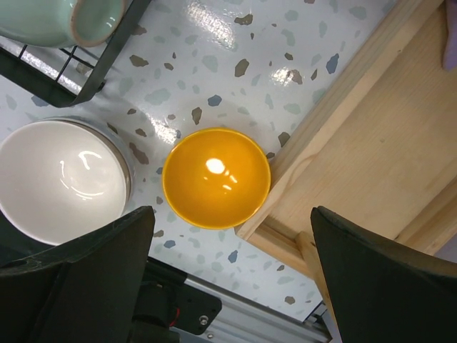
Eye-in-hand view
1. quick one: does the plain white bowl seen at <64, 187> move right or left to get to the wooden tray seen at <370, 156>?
right
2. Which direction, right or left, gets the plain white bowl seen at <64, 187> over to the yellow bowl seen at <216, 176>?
right
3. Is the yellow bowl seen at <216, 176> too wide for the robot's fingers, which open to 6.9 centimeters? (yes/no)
yes
